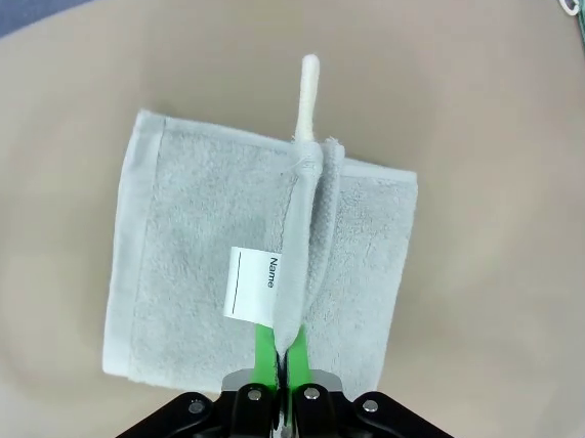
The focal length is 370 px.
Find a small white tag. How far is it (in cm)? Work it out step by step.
Pixel: (251, 294)
Edge pixels: (247, 321), (256, 250)
Span in pixels = √((256 − 247)² + (321 − 250)²) = 72 px
Real span ≈ 2.8 cm
Depth = focal length × real span / span in pixels = 370 × 2.8 / 72 = 14.4 cm
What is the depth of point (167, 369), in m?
0.256
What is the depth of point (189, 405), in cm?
9.4
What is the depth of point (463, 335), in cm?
28.1
